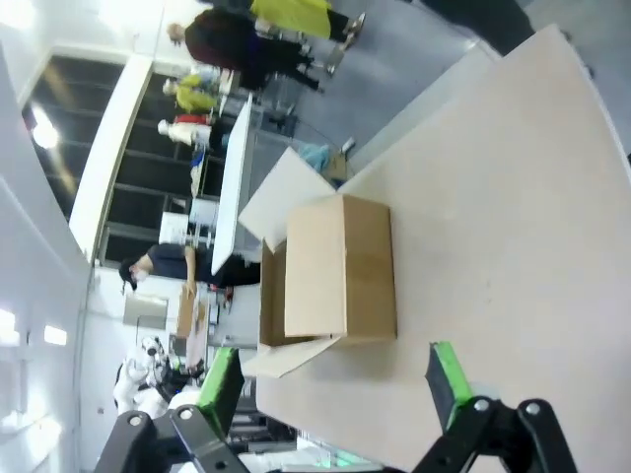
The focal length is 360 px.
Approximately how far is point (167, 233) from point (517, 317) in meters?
5.316

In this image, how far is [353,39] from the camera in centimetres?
297.2

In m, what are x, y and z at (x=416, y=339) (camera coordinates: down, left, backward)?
(0.147, -0.149, -0.528)

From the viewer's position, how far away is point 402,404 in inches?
20.69

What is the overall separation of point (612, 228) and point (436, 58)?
79.12 inches

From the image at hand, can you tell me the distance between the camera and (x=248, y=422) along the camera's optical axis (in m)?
2.516

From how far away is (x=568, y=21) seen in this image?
1.021 m

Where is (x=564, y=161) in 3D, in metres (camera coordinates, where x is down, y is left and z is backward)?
(-0.095, -0.279, -0.335)

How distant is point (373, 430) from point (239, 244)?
59.92 inches

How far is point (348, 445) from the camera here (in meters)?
0.640

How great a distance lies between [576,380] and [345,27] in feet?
10.875

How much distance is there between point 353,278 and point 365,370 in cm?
20.4

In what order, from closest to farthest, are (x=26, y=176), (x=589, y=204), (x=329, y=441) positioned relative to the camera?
(x=589, y=204) < (x=329, y=441) < (x=26, y=176)

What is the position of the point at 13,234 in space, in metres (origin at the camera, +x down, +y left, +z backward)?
(-0.087, 2.558, -2.190)

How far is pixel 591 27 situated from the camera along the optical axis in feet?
3.057

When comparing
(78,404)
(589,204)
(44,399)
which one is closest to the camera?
(589,204)

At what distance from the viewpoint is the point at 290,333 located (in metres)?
0.581

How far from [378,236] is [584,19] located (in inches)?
54.16

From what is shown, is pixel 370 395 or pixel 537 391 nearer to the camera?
pixel 537 391

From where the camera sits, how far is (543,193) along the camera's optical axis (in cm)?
36.0

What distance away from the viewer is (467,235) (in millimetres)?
466

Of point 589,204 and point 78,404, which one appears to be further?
point 78,404

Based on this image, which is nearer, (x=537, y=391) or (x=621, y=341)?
(x=621, y=341)
